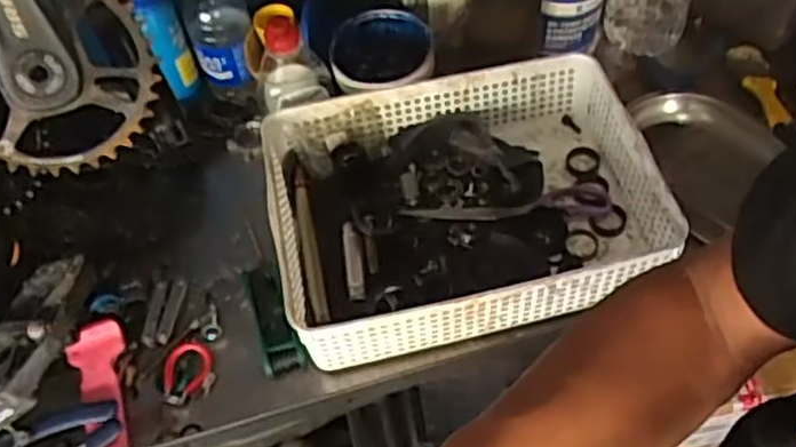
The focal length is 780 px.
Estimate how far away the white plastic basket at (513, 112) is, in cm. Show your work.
Edge pixels: (274, 250), (655, 160)
Physical size ≈ 35.8 cm
Size in pixels = √((655 − 274)² + (250 − 160)²) = 391 px
Depth = focal length × physical size / size in pixels = 780 × 35.8 / 391 = 71.4 cm
